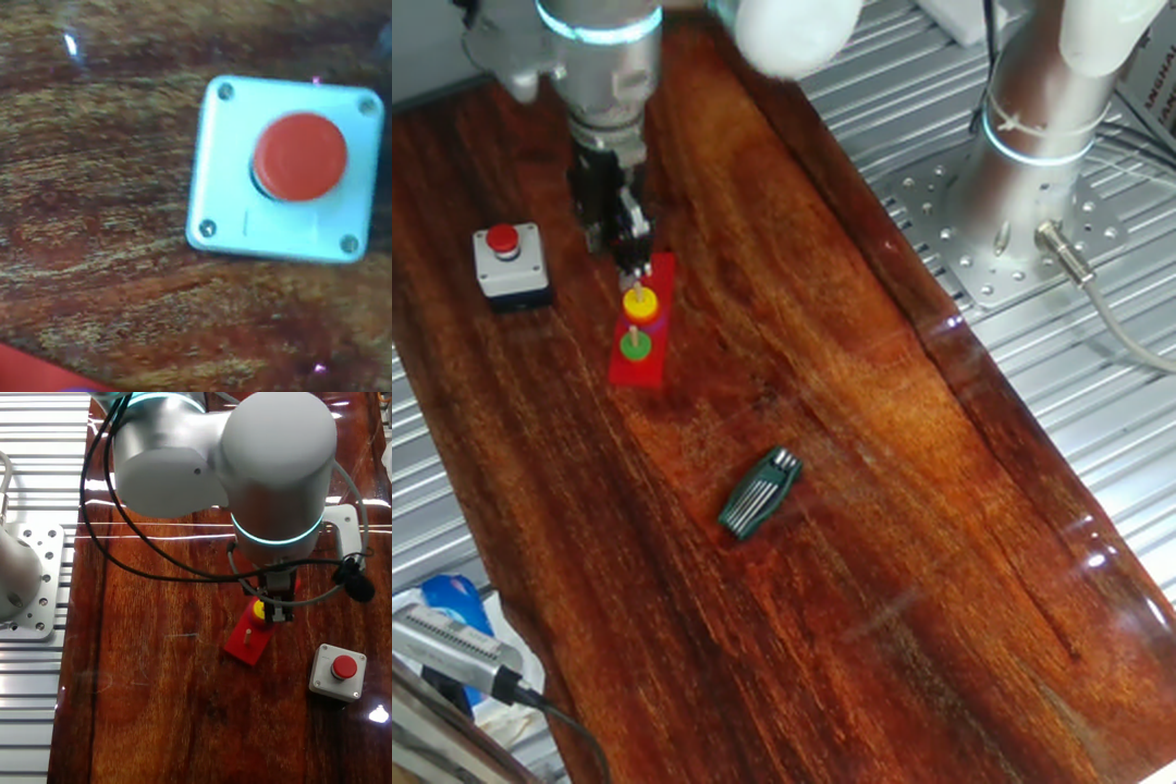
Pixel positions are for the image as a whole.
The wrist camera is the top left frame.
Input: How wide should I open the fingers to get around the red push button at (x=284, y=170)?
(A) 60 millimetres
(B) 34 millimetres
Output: B
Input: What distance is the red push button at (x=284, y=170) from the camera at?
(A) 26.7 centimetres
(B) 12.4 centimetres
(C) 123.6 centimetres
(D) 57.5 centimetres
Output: A
